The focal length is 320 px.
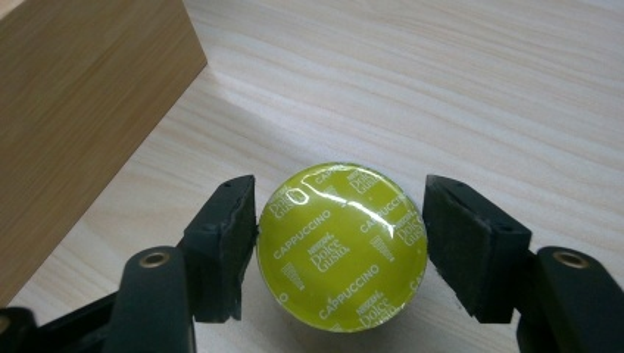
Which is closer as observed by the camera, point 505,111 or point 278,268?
point 278,268

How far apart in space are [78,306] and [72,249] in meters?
0.025

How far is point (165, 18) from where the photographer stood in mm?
139

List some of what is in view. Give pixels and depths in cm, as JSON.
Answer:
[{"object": "box wall", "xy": [80, 111], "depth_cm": 12.1}, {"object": "capsule", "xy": [342, 244], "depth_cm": 8.4}]

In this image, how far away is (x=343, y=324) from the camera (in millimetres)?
84

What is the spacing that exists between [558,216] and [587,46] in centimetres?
11.0

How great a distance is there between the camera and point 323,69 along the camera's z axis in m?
0.175

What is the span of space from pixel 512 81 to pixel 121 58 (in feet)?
0.617

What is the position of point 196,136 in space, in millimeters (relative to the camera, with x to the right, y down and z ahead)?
(-57, -20, 158)

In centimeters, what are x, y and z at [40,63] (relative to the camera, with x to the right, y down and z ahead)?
(-8.7, -3.6, 10.2)

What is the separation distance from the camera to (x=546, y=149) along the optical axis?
0.495ft

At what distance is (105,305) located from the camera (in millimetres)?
61

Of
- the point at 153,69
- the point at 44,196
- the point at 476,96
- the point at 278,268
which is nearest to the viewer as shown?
the point at 278,268

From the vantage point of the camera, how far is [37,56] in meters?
0.101

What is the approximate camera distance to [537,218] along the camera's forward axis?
0.448 feet

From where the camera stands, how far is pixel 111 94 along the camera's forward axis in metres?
0.130

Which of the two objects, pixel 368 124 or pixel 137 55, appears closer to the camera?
pixel 137 55

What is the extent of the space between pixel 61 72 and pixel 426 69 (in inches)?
6.43
